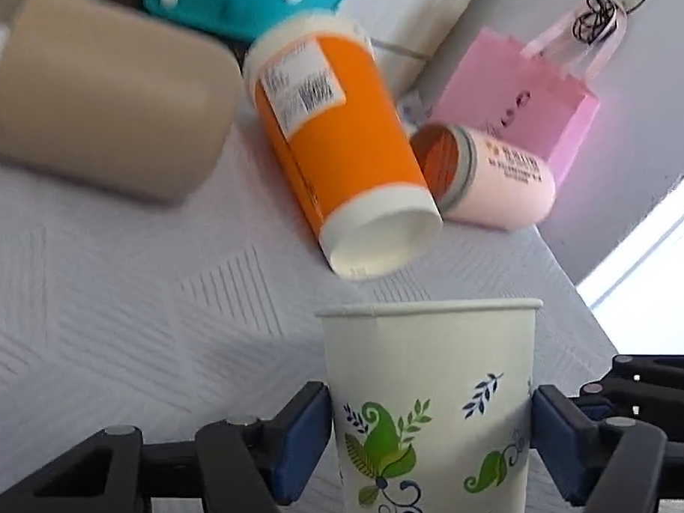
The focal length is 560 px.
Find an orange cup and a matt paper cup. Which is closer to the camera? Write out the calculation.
Orange cup: at (344, 140), depth ≈ 25.7 cm
Matt paper cup: at (431, 416), depth ≈ 12.7 cm
Depths: 12.7 < 25.7
Closer to the camera: matt paper cup
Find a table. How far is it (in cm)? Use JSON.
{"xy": [44, 313], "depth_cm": 16.6}
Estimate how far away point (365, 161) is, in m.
0.253
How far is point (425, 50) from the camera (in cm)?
121.7
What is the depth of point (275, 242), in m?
0.265
